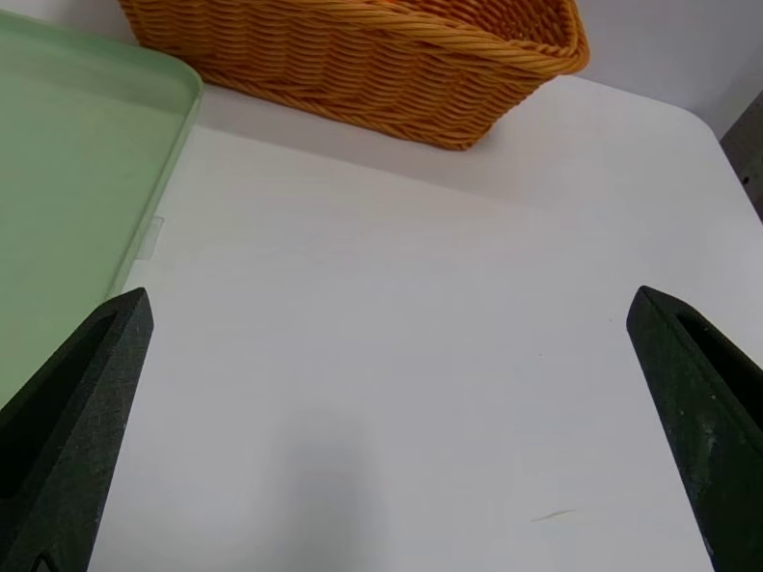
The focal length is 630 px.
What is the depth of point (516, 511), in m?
0.258
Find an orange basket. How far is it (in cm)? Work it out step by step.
Location: (417, 67)
Opposite edges: (194, 66), (583, 66)
Size in the image = 583 - 194 = 389 px
True size ≈ 22.8 cm
Depth = focal length * true size / size in the image = 630 * 22.8 / 389 = 36.9 cm
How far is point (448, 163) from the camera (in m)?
0.403
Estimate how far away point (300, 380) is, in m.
0.273
